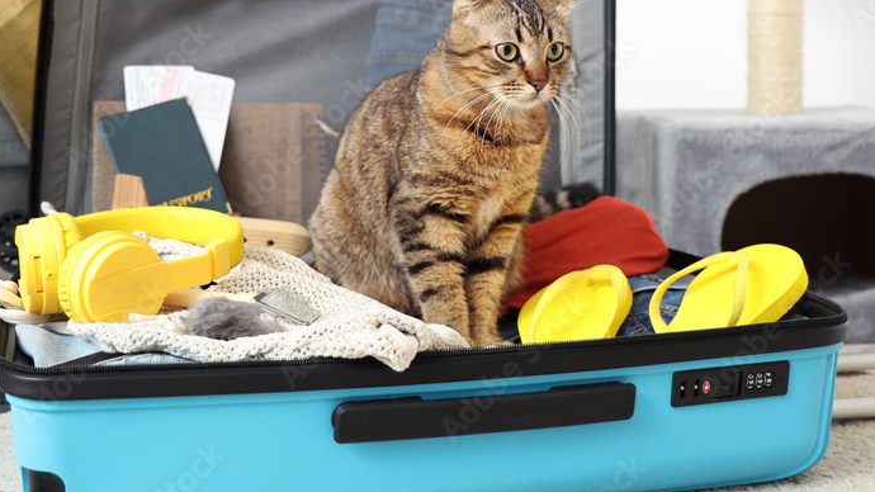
the headphone ear cup located at (110, 278) measured width: 7 cm
viewer distance to the yellow headphones located at (119, 260): 90 cm
the headphone ear cup located at (110, 278) camera distance: 89 cm
the yellow headphones located at (119, 260) end-to-end length: 18 cm
